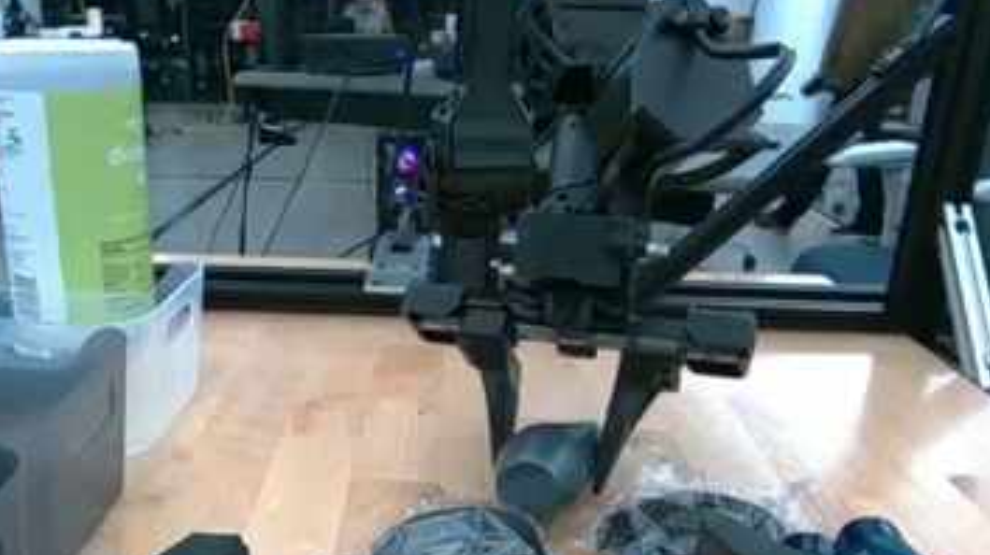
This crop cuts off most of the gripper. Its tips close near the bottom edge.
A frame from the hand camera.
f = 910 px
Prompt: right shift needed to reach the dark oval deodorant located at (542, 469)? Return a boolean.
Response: True

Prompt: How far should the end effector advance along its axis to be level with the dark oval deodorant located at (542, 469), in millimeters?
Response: 305

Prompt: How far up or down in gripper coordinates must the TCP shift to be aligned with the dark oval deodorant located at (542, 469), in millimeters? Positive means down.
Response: 130

